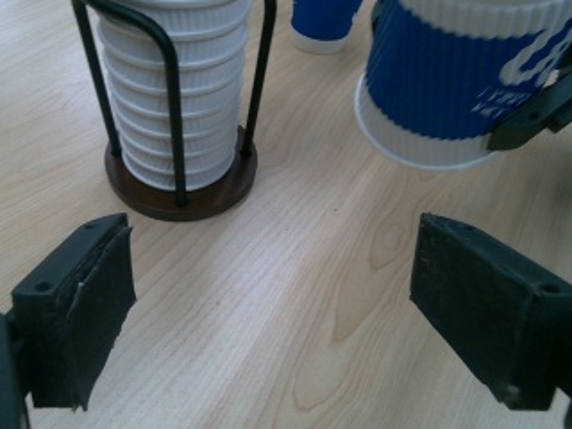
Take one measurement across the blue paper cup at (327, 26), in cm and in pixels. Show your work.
Physical span ≈ 5.7 cm
Edges: (292, 26), (351, 26)
Span in pixels = 351 - 292 = 59 px
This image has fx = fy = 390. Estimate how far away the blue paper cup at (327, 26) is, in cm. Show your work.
Distance = focal length × physical span / span in pixels = 390 × 5.7 / 59 = 37.7 cm
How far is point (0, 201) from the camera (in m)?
0.252
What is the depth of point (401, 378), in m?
0.205
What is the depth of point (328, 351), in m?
0.210
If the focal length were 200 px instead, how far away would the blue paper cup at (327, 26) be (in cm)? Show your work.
Distance = focal length × physical span / span in pixels = 200 × 5.7 / 59 = 19.3 cm
